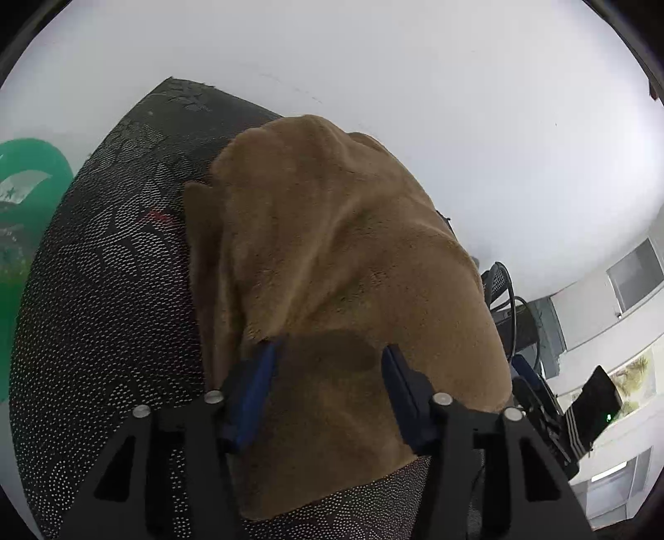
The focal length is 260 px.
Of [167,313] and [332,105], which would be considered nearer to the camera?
[167,313]

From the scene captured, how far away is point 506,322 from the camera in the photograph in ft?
4.518

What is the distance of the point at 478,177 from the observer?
523 millimetres

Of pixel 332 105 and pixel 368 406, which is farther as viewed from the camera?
pixel 332 105

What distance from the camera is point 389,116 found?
0.377m

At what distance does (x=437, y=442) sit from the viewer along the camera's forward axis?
0.059 m

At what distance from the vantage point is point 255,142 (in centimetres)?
13.7

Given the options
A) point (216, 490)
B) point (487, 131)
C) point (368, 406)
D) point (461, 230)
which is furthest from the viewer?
point (461, 230)

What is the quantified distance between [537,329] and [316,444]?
73.91 inches

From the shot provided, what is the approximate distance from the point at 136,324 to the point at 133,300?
14 millimetres

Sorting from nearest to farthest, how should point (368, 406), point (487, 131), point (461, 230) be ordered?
point (368, 406), point (487, 131), point (461, 230)

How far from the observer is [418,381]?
0.083 m

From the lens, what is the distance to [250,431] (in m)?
0.067

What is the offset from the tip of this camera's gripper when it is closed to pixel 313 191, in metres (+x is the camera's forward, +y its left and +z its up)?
(0.000, 0.007, 0.084)

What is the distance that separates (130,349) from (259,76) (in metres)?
0.397

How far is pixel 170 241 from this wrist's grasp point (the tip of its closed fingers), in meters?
0.119

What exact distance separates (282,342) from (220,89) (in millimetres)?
398

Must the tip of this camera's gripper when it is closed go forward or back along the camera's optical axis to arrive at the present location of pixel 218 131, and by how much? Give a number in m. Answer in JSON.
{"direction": "forward", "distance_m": 0.097}

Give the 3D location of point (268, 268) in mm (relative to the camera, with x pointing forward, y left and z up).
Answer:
(116, 27, 7)

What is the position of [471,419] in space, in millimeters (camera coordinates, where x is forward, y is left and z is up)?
(61, -45, -42)

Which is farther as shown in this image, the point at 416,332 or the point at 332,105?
the point at 332,105

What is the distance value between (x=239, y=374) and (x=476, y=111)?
1.827 feet

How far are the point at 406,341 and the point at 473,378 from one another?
4.4 cm

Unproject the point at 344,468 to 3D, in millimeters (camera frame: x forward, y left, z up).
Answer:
(96, -9, -85)

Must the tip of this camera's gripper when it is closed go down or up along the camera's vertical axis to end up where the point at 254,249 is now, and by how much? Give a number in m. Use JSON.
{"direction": "up", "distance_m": 0.052}

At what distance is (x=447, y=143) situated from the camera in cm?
42.6

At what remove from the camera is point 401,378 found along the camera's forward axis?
8.5 centimetres
